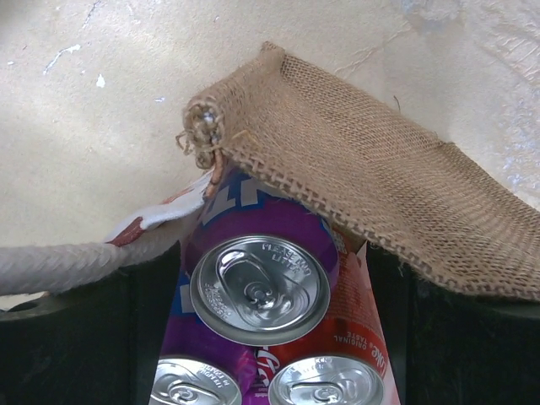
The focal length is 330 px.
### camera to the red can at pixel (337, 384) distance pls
roughly 15.0 cm

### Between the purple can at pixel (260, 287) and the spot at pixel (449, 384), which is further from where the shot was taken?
the purple can at pixel (260, 287)

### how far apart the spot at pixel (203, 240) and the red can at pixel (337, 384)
roughly 9.2 cm

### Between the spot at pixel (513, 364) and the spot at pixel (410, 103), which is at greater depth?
the spot at pixel (410, 103)

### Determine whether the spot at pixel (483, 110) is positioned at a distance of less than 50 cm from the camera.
yes

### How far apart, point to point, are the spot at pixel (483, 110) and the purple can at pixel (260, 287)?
roughly 18.3 cm

